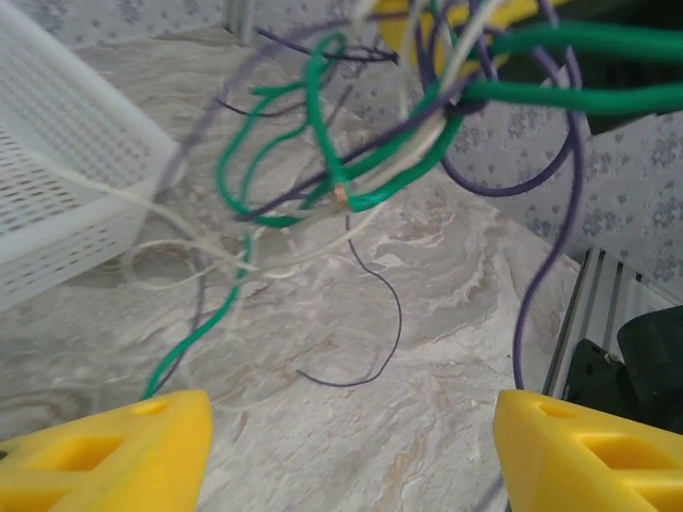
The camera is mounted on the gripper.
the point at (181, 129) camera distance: 50.7 cm
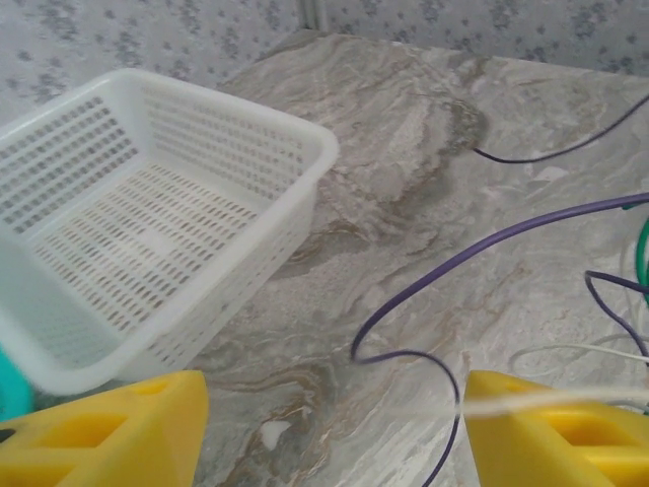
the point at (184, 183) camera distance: 47.2 cm
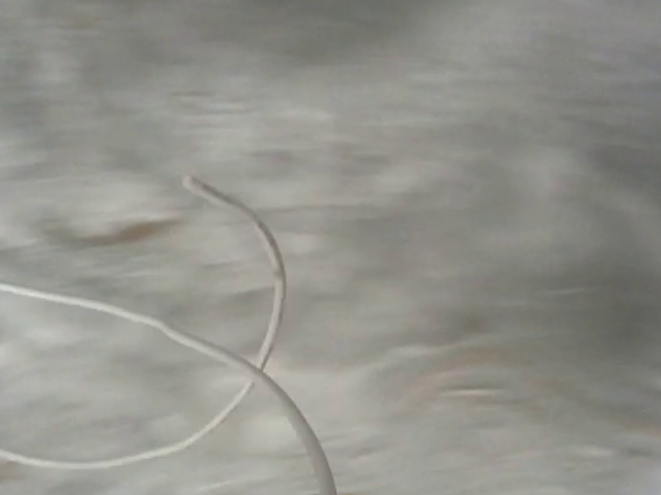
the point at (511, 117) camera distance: 11.7 cm
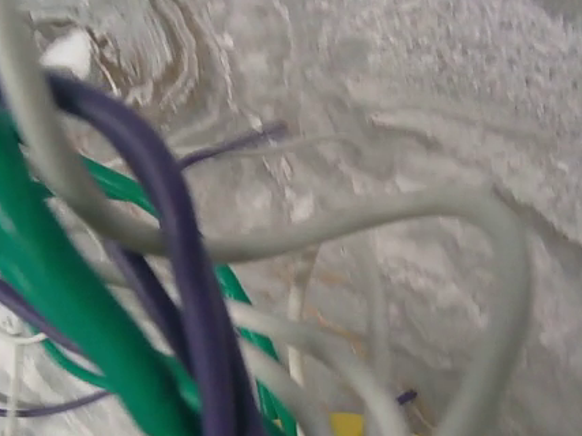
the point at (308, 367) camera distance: 13.0 cm
